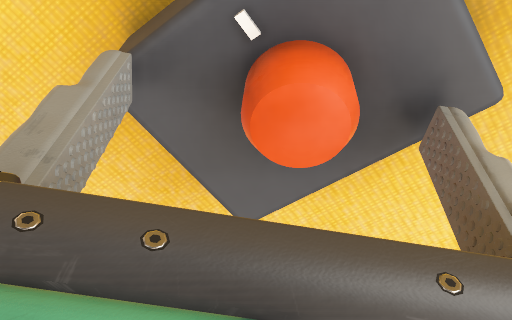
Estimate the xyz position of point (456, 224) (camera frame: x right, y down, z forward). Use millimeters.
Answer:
(61, 20, 134)

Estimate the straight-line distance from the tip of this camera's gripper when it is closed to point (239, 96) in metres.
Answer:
0.020

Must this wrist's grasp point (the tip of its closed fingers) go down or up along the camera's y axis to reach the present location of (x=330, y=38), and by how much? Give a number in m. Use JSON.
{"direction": "up", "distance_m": 0.022}

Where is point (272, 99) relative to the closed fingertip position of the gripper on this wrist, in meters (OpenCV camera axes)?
(-0.004, 0.001, -0.020)

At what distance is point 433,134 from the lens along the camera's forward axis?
160 millimetres

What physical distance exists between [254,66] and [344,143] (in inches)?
1.70

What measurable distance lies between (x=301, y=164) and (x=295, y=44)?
1.68 inches

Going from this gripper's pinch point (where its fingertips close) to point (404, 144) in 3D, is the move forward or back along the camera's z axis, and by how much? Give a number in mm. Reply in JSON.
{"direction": "forward", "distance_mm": 20}

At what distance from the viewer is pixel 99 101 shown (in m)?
0.128

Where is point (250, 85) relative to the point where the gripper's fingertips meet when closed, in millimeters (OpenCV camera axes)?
(-12, -4, -12)

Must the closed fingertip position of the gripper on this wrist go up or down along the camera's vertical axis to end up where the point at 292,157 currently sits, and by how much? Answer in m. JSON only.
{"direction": "down", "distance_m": 0.020}

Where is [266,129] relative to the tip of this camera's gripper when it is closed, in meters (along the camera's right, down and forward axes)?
(-0.006, 0.011, -0.014)

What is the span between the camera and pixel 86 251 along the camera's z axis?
2.70 inches

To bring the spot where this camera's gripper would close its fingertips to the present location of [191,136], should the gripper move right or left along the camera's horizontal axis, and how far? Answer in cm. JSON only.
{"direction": "left", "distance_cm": 3.7}

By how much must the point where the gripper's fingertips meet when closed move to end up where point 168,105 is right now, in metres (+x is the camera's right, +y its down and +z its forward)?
(-0.045, -0.001, 0.015)

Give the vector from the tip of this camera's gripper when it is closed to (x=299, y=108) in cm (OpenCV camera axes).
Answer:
(0.4, 0.4, -2.0)

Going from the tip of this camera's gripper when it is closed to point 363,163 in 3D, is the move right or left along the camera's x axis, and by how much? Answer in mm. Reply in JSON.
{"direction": "right", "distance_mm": 37}

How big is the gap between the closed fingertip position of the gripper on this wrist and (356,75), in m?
0.030

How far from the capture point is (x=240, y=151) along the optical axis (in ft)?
0.623

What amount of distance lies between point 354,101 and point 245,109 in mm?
37
